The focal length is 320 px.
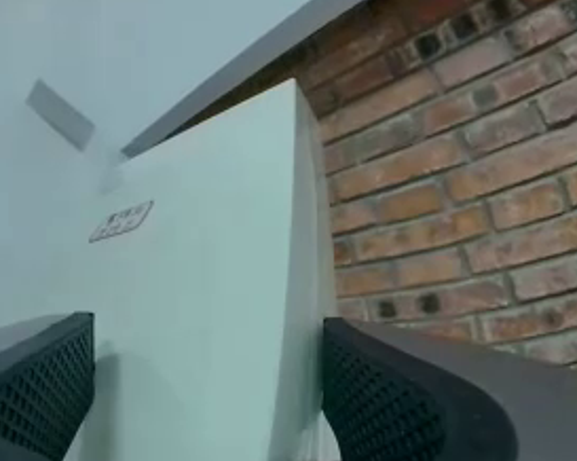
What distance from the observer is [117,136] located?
0.75 metres

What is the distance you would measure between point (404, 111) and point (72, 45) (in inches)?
36.23

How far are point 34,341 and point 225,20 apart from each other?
1.985ft

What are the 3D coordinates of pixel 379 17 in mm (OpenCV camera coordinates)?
(183, -370, 503)

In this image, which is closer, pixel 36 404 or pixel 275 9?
pixel 36 404

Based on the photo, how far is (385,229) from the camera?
0.58 metres

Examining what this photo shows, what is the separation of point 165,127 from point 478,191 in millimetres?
687

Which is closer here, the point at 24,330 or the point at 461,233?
the point at 24,330

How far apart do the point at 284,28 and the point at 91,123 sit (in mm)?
591

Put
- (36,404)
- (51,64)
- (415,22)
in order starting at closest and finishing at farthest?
(36,404) → (415,22) → (51,64)

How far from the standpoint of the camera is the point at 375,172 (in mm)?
573

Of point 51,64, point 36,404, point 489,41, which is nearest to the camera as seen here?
point 36,404

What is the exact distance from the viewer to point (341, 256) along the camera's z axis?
63.3cm

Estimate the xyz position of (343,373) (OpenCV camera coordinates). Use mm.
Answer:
(15, 38, 88)

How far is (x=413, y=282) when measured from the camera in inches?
22.29

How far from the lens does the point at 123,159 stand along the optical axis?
788mm

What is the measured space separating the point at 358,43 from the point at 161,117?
0.46 m

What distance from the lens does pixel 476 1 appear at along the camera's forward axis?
1.369 ft

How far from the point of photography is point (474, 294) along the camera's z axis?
51.3 cm

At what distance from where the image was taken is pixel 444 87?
482 millimetres

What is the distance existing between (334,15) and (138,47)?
502 millimetres

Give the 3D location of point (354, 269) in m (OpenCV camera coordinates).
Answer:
(0.123, 0.074, 0.624)

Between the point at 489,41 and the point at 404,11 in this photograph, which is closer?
the point at 489,41
